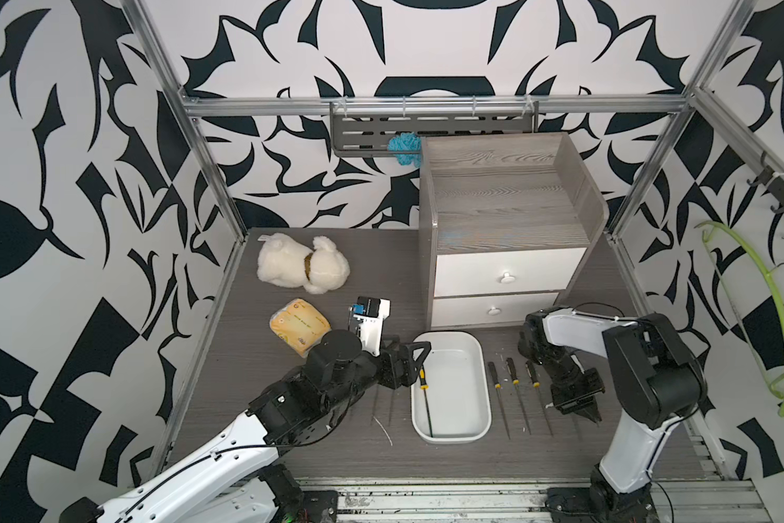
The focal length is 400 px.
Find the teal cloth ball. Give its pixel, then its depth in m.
(407, 147), 0.921 m
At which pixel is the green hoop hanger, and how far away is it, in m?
(710, 226), 0.855 m
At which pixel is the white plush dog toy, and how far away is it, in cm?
(283, 262), 99.9 cm
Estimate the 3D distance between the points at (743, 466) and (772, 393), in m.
0.229
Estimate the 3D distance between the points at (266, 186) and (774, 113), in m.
1.165
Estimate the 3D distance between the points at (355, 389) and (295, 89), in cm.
71.5
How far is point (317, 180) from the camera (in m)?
1.132
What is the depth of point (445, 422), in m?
0.860
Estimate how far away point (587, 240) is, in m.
0.771
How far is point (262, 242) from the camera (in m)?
1.024
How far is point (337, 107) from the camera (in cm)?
93.1
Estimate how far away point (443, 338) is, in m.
0.919
